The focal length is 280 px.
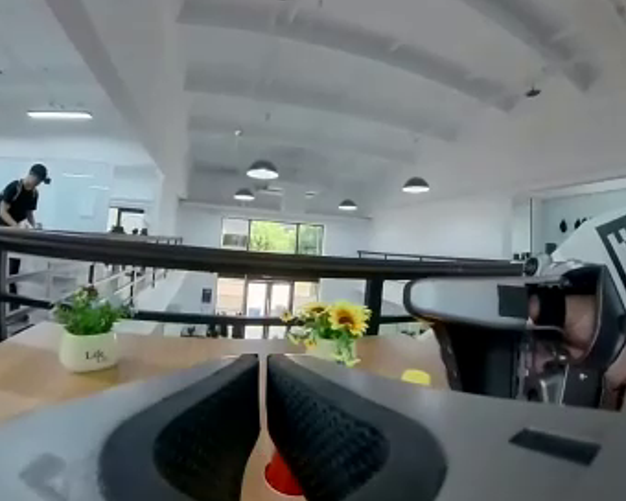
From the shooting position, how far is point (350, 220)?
256.03 inches

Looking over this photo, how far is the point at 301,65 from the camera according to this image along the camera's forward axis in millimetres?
3462

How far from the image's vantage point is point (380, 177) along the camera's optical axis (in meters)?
6.516

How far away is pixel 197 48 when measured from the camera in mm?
2911

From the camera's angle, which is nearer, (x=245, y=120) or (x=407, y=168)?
(x=245, y=120)

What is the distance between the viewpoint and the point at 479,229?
211.86 inches

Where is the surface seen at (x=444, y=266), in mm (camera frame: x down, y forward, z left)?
(74, 1205, -575)

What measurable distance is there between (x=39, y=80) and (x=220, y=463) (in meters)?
5.236

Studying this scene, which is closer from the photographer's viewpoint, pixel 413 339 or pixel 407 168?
pixel 413 339

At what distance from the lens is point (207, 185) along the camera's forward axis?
5611mm

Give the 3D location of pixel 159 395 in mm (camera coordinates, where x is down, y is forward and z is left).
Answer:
(43, 68, 42)

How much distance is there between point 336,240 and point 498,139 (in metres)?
3.930

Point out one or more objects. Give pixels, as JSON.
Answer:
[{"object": "red cup", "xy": [284, 477]}]

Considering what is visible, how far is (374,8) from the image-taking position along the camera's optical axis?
249.8cm

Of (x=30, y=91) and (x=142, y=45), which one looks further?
(x=30, y=91)

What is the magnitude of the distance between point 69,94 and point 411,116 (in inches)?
233.80

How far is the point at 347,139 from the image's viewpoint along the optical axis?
5383 mm

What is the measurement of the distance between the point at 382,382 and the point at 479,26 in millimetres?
4163
